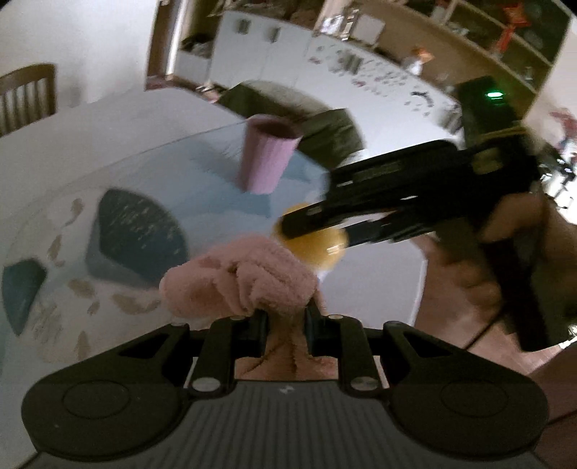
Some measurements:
[request] Depth to the spot at pixel (272,167), please. Answer in a sentence.
[reply] The image puts the spot at pixel (272,167) at a depth of 0.373m.
[request] Need depth of the spot at pixel (330,271) from the camera. Answer in a sentence.
[reply] The distance between the lens and the spot at pixel (330,271) is 0.354m.
[request] how far away is the spot at pixel (349,151) from the camera in this shot
Answer in a sentence.
[reply] Relative to the camera, the spot at pixel (349,151) sits at a depth of 0.679m.
